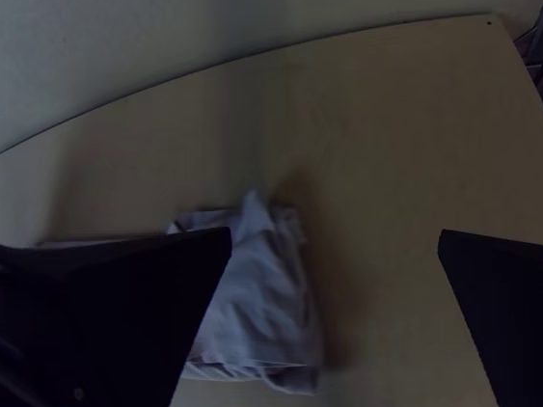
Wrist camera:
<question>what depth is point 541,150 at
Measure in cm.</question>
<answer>28.4</answer>
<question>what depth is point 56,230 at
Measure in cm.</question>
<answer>48.5</answer>
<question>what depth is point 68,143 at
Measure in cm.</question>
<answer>53.0</answer>
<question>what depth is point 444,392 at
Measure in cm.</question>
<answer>27.1</answer>
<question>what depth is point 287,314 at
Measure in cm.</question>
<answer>29.8</answer>
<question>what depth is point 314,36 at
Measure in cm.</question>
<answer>42.4</answer>
